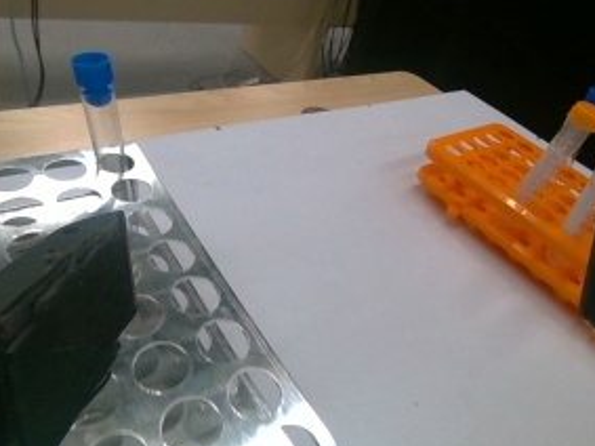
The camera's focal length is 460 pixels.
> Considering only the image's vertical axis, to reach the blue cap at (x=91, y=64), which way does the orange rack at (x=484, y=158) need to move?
Up.
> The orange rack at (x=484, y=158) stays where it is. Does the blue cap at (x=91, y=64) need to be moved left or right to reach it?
Right.
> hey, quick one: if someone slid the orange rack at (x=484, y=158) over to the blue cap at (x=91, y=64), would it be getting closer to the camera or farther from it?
Closer.
